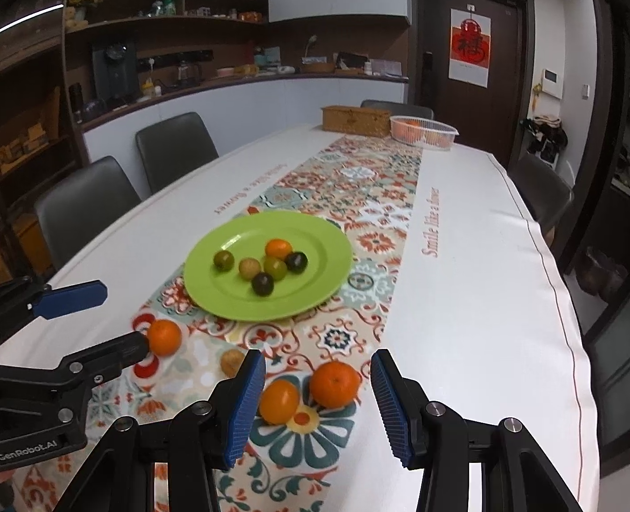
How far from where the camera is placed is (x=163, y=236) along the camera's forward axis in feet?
1.451

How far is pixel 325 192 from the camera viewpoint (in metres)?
0.544

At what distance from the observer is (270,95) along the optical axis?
1703 millimetres

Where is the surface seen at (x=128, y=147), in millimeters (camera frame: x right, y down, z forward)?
(-768, -473, 891)

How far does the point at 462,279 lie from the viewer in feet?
1.106

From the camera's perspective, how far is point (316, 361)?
24.9 cm

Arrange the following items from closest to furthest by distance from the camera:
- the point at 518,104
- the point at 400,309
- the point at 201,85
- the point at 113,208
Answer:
the point at 400,309 → the point at 113,208 → the point at 201,85 → the point at 518,104

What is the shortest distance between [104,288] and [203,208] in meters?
0.393

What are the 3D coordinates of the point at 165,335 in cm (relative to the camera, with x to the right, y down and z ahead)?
(-15.1, 7.7, 24.0)

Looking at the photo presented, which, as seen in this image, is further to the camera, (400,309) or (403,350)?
(400,309)

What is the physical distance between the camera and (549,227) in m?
0.433

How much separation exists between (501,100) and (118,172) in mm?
2581

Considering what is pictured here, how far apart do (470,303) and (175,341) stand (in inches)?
13.53

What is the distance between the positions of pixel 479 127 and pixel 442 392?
7.902 feet

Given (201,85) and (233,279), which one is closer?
(233,279)

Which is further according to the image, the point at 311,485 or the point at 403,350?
the point at 403,350

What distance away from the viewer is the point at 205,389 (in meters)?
0.223

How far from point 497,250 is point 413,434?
1.421ft

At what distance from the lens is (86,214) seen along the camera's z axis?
0.683 m

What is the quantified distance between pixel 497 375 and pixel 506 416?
49 millimetres

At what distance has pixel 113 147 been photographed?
2.702 ft

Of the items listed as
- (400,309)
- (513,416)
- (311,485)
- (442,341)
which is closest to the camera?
(311,485)

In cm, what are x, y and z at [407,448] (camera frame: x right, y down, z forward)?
(2.7, 5.4, 6.1)
